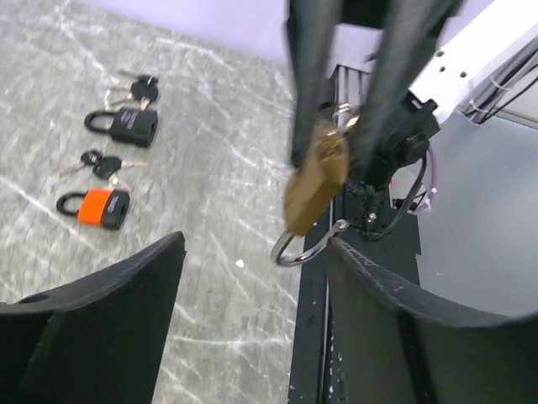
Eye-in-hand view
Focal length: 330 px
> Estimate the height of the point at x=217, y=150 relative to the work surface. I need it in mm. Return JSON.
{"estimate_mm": 0}
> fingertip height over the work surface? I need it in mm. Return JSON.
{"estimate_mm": 216}
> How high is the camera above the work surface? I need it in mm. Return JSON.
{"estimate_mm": 346}
